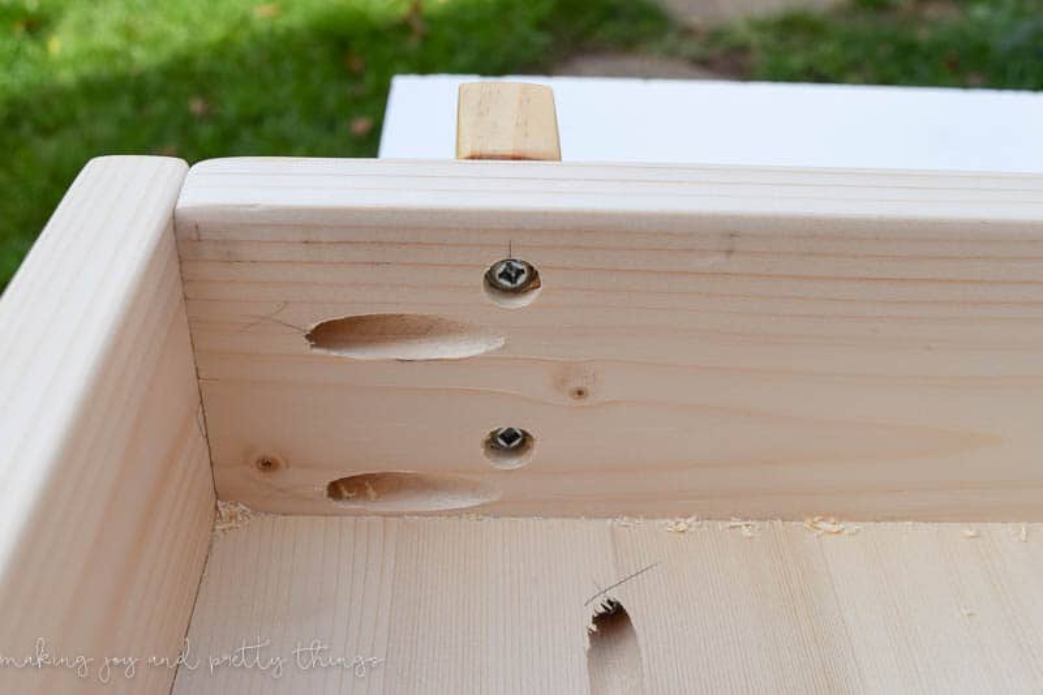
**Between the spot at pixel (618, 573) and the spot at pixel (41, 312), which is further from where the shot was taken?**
spot at pixel (618, 573)

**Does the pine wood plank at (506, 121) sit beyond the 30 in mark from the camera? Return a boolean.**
False

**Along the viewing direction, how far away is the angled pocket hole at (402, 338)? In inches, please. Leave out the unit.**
12.6

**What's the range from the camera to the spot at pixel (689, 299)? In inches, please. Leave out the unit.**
12.1

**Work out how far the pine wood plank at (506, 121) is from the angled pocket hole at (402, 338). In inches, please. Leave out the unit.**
1.9

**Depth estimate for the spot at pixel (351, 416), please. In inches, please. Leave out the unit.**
12.9

